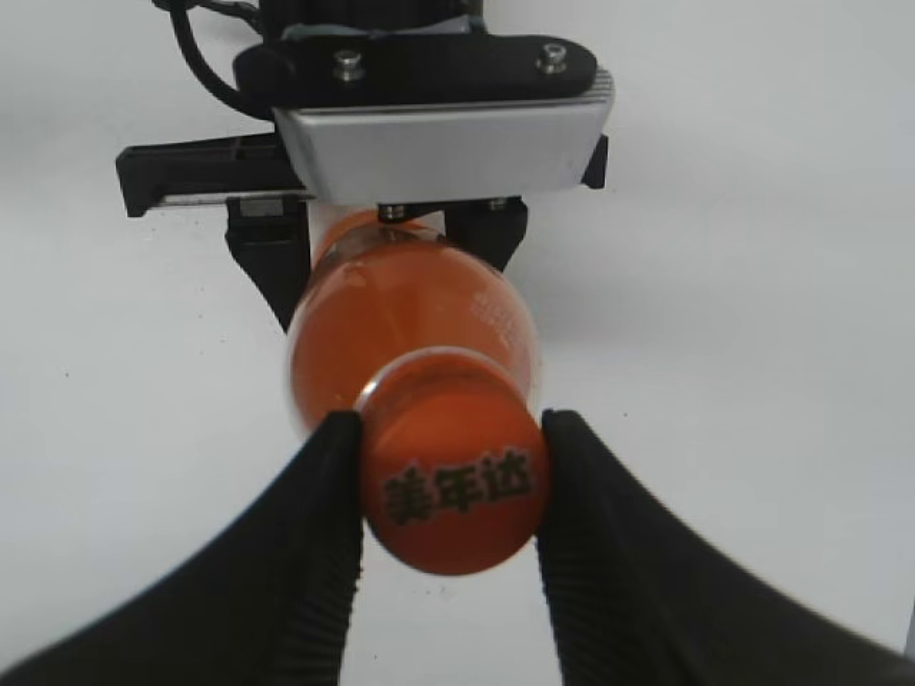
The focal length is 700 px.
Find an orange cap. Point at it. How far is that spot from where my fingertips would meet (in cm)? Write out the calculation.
Where the fingertips would meet: pixel (454, 463), depth ~ 12.1 cm
Orange cap: pixel (455, 465), depth ~ 10.0 cm
Ahead = object depth - fingertip depth = 10.0 - 12.1 = -2.1 cm
Right of the fingertips ~ 0.0 cm
Down from the fingertips ~ -0.4 cm
Distance = sqrt(ahead**2 + right**2 + down**2) = sqrt((-2.1)**2 + 0.0**2 + (-0.4)**2) = 2.1 cm
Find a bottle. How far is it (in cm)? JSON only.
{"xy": [415, 335], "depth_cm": 13.1}
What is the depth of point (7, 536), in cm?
33.8
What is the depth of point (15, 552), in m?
0.339
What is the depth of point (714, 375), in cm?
36.9
